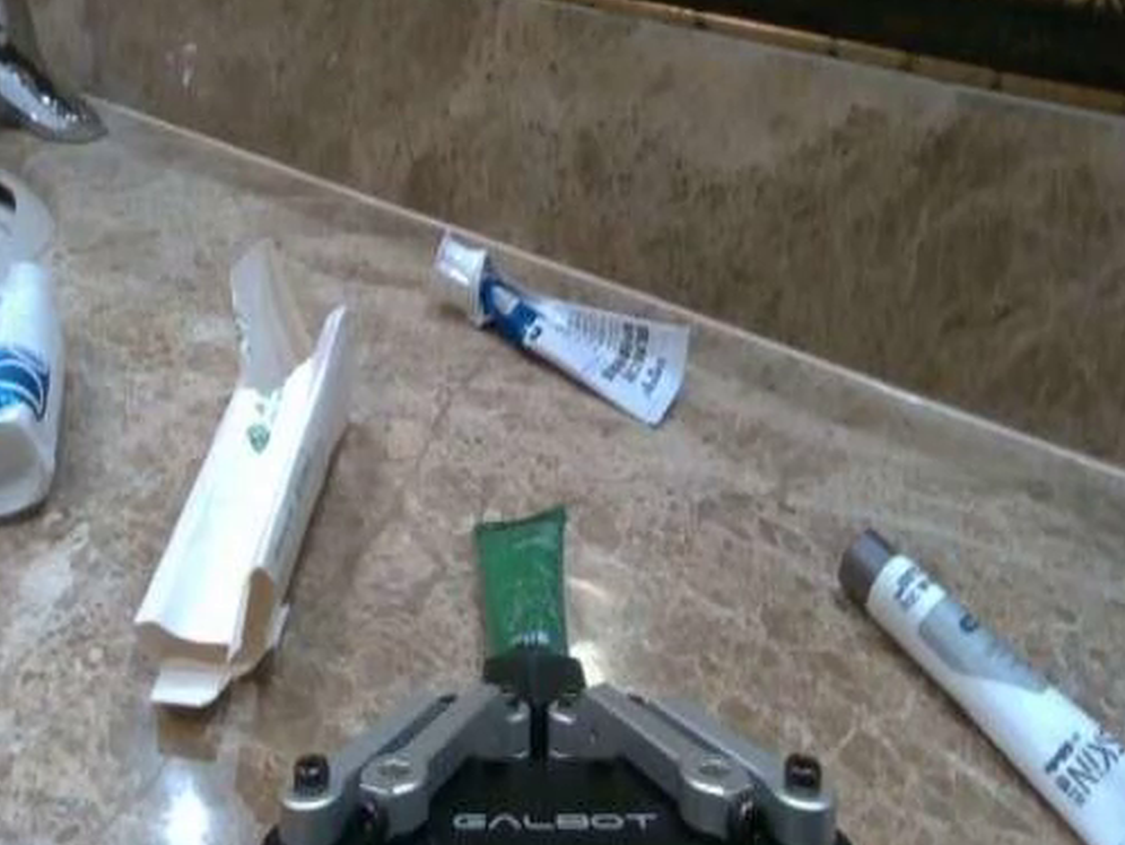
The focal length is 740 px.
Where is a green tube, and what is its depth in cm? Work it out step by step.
Position in the image: (518, 552)
Edges: (483, 582), (564, 580)
Size in the image = sqrt((564 - 483)^2 + (582 - 580)^2) = 81 px
Actual size: about 3.1 cm
Distance = focal length * actual size / size in the image = 740 * 3.1 / 81 = 28.3 cm
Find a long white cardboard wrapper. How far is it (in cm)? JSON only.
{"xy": [211, 613], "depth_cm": 24.2}
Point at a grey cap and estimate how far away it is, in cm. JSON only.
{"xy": [864, 559], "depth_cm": 27.8}
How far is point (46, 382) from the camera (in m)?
0.306
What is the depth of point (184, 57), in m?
0.593
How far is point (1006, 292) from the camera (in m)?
0.356
